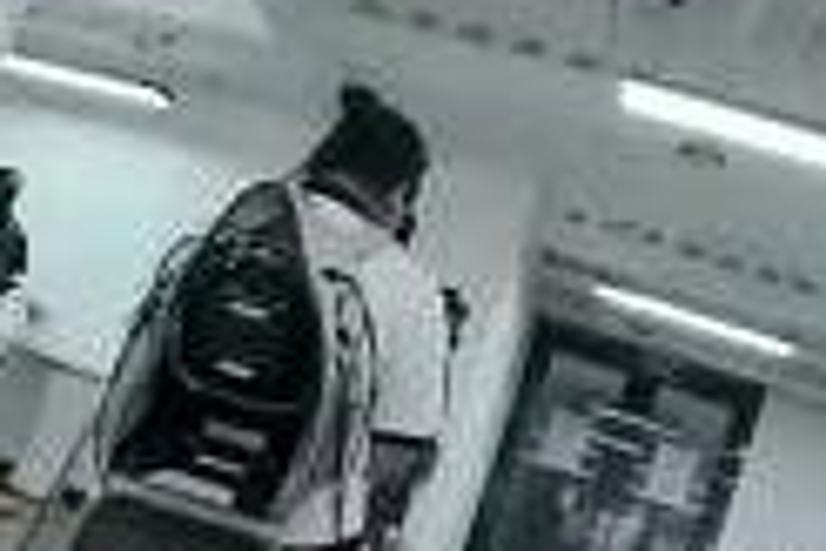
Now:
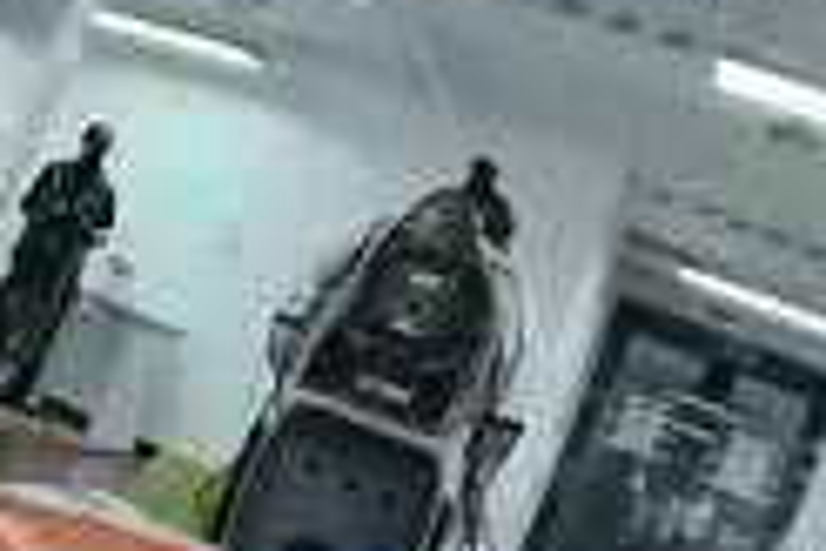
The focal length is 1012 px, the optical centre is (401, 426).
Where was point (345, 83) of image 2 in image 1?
[255, 118]
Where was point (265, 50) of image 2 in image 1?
[172, 88]
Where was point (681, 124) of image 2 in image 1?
[590, 145]
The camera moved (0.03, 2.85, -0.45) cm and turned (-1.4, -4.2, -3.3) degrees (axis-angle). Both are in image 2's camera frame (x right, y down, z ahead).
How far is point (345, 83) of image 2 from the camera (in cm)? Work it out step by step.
In image 1: (255, 118)
Lens distortion: too large to triangulate
Depth by eye: about 488.6 cm
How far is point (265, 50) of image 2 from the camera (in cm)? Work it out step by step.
In image 1: (172, 88)
Lens distortion: too large to triangulate
Depth by eye: about 496.9 cm
